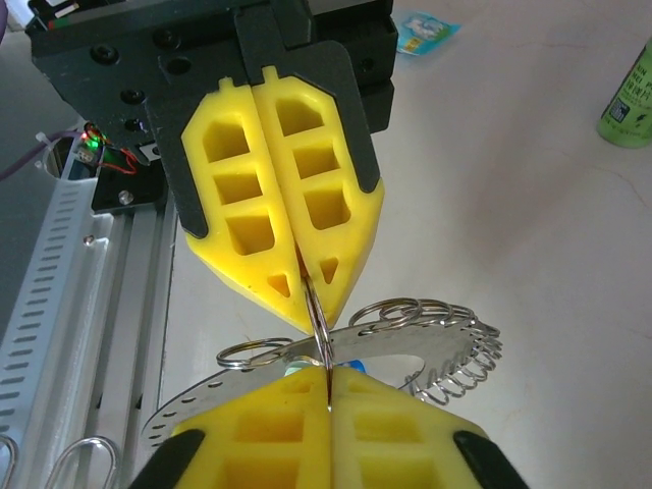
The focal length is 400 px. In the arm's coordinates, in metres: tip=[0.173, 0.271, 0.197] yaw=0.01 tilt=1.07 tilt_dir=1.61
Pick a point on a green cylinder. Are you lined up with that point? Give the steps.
Green cylinder: at (626, 121)
Where the gripper would land if lowered straight down: (343, 468)
Gap right in the picture ≈ 0.262 m
Gap up in the picture ≈ 0.275 m
Picture right, in the arm's axes = (cos(yaw), sin(yaw)) = (cos(0.01), sin(0.01)) = (1.000, 0.010)
Picture up, in the arm's axes = (-sin(yaw), cos(yaw)) = (-0.010, 1.000)
Move = gap right × picture right + gap up × picture up = 0.262 × (1.000, 0.010) + 0.275 × (-0.010, 1.000) = (0.259, 0.278) m
New position = tip + move = (0.173, 0.271) + (0.259, 0.278) = (0.432, 0.549) m
Length of the move = √(0.259² + 0.278²) = 0.380 m
Lined up (within 0.02 m)? 0.380 ≥ 0.02, so no
